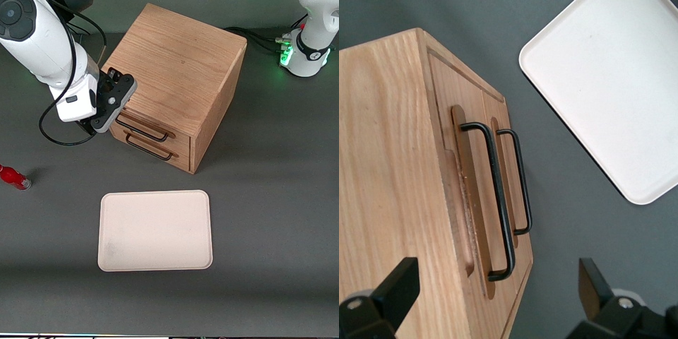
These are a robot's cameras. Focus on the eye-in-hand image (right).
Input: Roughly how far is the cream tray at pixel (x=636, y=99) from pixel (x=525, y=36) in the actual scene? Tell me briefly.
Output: As the crow flies, the cream tray at pixel (x=636, y=99) to pixel (x=525, y=36) is 24.3 cm.
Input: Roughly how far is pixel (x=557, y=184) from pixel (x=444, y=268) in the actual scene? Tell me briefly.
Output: As the crow flies, pixel (x=557, y=184) to pixel (x=444, y=268) is 34.4 cm.
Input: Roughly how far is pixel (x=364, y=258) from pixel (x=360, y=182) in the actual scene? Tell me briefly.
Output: As the crow flies, pixel (x=364, y=258) to pixel (x=360, y=182) is 7.1 cm.
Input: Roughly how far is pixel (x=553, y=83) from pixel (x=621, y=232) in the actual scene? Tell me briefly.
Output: As the crow flies, pixel (x=553, y=83) to pixel (x=621, y=232) is 31.6 cm.
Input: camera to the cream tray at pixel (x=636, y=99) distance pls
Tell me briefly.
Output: The cream tray at pixel (x=636, y=99) has a depth from the camera of 49.2 cm.
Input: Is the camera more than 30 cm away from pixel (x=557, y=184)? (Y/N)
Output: Y.
